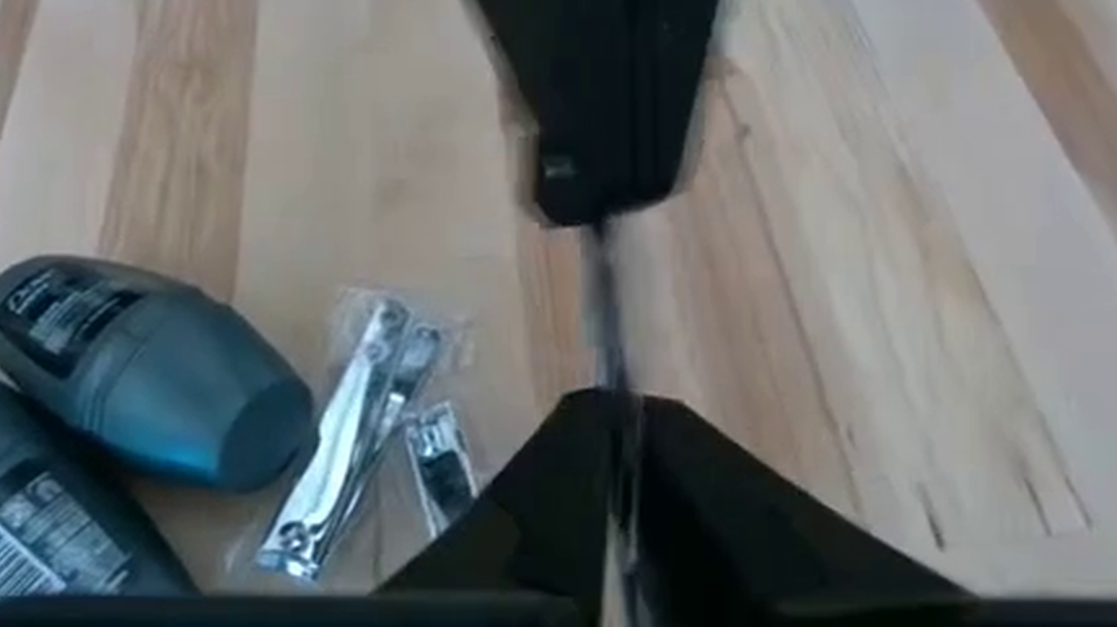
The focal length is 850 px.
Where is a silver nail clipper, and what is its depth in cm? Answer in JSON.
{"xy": [397, 351], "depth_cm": 24.0}
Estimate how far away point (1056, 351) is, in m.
0.23
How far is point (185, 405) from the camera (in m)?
0.20
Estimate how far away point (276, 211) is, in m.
0.27
